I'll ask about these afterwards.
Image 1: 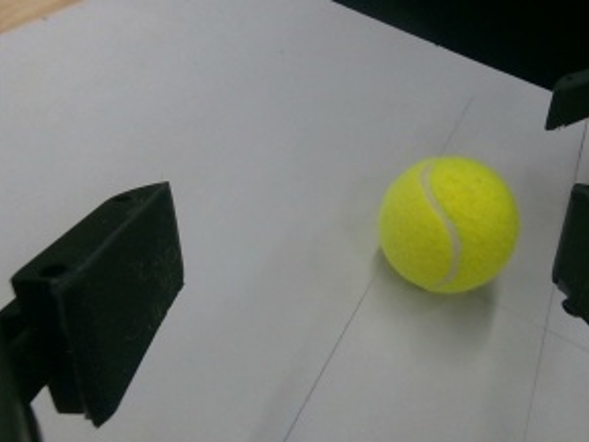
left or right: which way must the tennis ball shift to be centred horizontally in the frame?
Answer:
Left
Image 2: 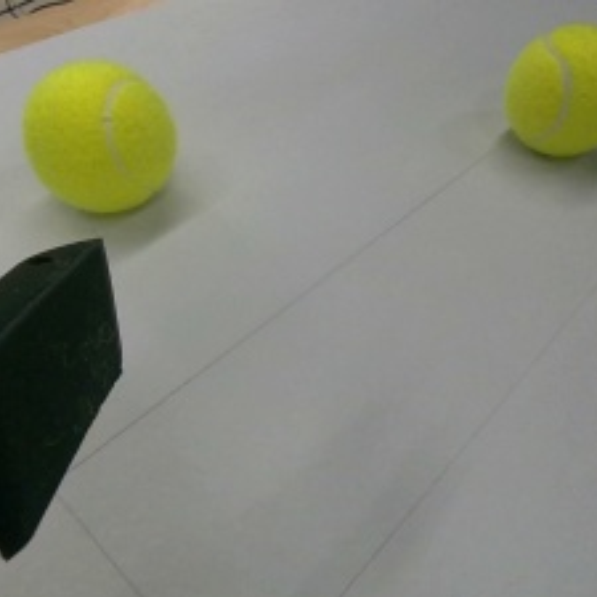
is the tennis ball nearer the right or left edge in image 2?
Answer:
Left
